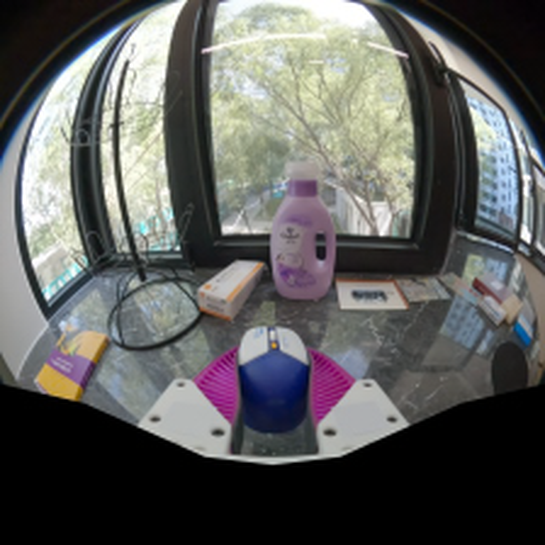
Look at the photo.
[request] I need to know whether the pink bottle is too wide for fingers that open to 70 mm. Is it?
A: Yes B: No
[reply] A: Yes
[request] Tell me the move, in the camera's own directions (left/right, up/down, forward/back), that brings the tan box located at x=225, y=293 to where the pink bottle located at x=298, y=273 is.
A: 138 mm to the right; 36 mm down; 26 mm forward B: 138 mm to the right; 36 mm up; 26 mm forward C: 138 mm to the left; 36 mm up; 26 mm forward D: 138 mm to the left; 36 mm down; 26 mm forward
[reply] B: 138 mm to the right; 36 mm up; 26 mm forward
